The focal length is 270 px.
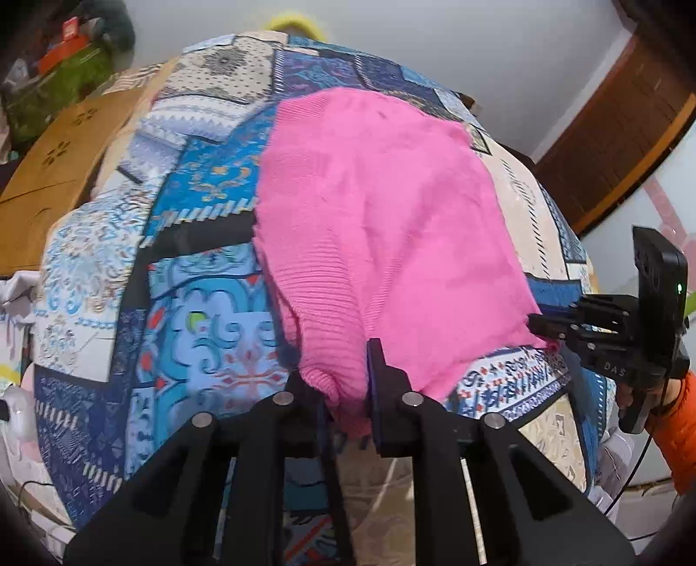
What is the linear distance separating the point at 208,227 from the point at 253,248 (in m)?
0.05

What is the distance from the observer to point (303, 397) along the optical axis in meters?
0.08

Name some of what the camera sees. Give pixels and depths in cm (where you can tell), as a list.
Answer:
- patchwork bedspread (205, 313): 13.7 cm
- pink knit garment (383, 226): 16.3 cm
- brown cardboard box (48, 174)
- wooden door (618, 143)

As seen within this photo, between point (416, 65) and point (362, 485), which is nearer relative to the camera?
point (362, 485)

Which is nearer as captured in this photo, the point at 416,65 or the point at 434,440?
the point at 434,440

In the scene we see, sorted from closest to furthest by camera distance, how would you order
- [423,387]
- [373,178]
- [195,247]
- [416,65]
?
[423,387], [195,247], [373,178], [416,65]

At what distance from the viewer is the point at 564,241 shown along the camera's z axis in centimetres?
33.4

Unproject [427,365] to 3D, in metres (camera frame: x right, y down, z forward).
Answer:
(0.039, 0.043, 0.125)

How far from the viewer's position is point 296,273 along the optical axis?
0.12 metres

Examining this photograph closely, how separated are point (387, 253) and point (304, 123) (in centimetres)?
16.6

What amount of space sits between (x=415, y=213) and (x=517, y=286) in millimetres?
110

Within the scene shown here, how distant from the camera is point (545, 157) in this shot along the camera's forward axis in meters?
1.67

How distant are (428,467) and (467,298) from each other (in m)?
0.13

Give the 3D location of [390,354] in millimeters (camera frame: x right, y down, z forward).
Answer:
(19, 35, 122)

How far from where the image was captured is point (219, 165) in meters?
0.20

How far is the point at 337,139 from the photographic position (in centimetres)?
21.8

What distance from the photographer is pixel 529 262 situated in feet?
0.94

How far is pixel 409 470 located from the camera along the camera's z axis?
9.6 centimetres
